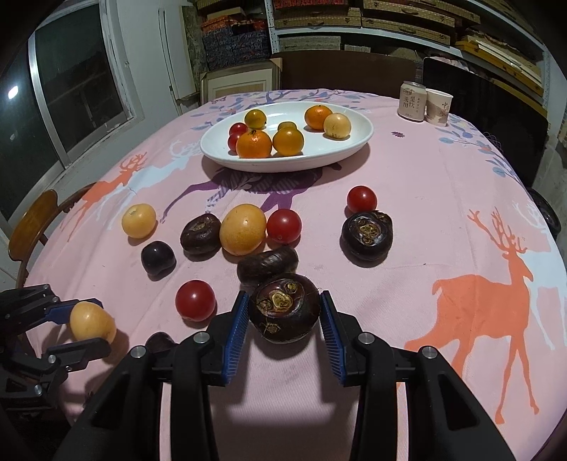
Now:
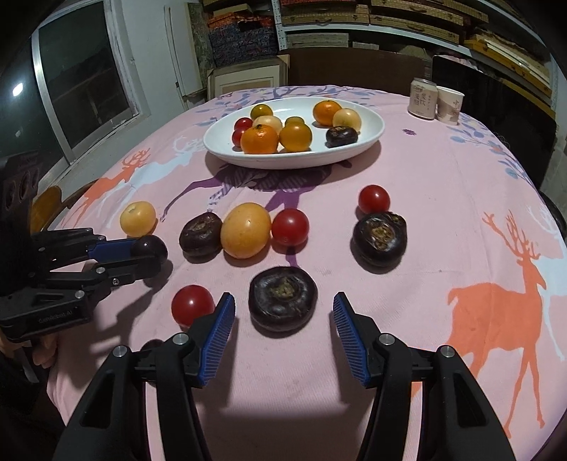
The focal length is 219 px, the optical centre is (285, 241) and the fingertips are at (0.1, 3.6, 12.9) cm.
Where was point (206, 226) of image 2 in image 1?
[206, 226]
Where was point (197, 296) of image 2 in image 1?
[199, 291]
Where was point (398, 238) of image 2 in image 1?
[384, 235]
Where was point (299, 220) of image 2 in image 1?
[292, 220]
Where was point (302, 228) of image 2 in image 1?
[295, 227]
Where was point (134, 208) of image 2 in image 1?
[136, 210]
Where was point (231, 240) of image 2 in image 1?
[230, 239]
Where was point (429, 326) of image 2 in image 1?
[414, 315]
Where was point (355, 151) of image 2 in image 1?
[345, 154]
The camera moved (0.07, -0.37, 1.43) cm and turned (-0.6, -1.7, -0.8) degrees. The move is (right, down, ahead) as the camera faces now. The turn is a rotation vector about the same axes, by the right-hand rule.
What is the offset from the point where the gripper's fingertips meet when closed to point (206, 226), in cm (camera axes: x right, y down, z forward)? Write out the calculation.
Same point in image 1: (206, 226)
Lens distortion: small
With the camera's turn undone = (206, 226) rotated by (0.6, 1.7, 0.8) degrees = (213, 223)
Disparity in x = 213 - 206 = 7 px, too small to triangulate
Depth by eye: about 17.1 cm
Right of the camera: about -6.5 cm
Down from the camera: about -1.3 cm
From the fingertips = (right, down, depth) - fingertips = (-6.5, -1.3, 17.1) - (0.1, 3.6, 12.9) = (-6.6, -4.9, 4.2) cm
If I closed now, would that point be between the fingertips? no
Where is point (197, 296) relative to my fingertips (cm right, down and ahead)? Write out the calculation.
Same point in image 1: (199, 291)
Lens distortion: small
With the camera's turn undone = (199, 291) rotated by (0.6, 1.7, 0.8) degrees = (206, 287)
Disparity in x = 206 - 197 = 9 px, too small to triangulate
Depth by eye: about 12.7 cm
Right of the camera: about -5.5 cm
Down from the camera: about 3.5 cm
From the fingertips = (right, down, depth) - fingertips = (-5.5, 3.5, 12.7) - (0.1, 3.6, 12.9) = (-5.6, -0.1, -0.2) cm
If I closed now, would that point be between the fingertips? no
